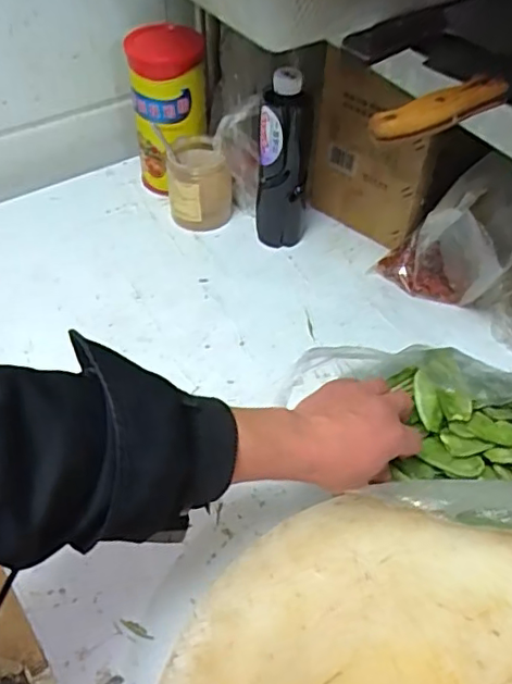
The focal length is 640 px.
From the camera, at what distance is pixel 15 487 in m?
0.301

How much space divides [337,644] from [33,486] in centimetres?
30.0

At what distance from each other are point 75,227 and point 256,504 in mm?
480

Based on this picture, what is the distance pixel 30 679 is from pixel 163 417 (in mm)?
1157

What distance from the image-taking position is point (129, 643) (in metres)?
0.533

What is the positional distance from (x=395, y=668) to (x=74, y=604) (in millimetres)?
275

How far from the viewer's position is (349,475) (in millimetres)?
478

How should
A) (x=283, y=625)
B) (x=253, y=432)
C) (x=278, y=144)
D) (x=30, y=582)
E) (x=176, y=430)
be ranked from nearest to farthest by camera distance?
1. (x=176, y=430)
2. (x=253, y=432)
3. (x=283, y=625)
4. (x=30, y=582)
5. (x=278, y=144)

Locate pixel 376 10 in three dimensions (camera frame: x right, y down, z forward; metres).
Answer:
(0.112, -0.308, 0.594)

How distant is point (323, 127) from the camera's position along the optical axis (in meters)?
0.811

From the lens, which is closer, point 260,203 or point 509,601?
point 509,601

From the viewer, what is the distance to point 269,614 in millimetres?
502

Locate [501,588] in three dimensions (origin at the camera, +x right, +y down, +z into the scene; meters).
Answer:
(0.204, 0.205, 0.522)

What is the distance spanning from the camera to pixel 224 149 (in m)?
0.812

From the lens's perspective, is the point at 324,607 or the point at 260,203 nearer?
the point at 324,607

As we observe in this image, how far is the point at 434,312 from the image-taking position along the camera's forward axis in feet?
2.632

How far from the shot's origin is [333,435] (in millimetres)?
476

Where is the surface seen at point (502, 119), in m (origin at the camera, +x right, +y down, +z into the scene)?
(0.209, -0.188, 0.538)

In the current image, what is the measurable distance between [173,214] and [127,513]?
58.8 cm

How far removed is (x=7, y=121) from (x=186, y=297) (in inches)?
14.90

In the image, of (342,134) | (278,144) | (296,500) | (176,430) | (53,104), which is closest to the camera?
(176,430)

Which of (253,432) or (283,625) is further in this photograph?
(283,625)

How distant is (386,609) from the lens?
50.9 centimetres
